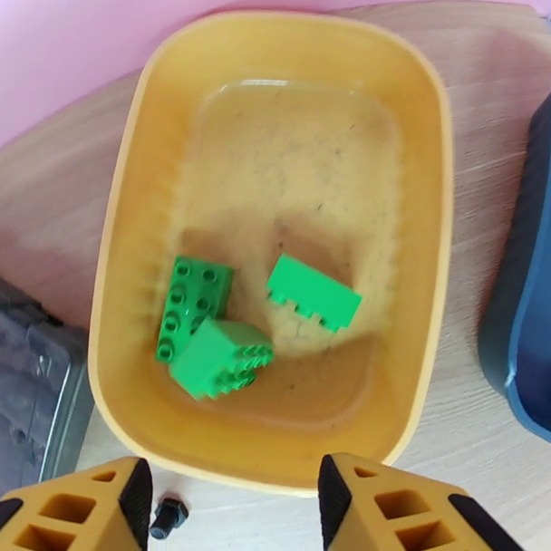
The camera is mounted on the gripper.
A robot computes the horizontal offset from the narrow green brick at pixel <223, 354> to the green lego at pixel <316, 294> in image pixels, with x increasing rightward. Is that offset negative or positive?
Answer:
positive
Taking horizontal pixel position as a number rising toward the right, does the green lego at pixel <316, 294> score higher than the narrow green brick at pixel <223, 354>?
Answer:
yes
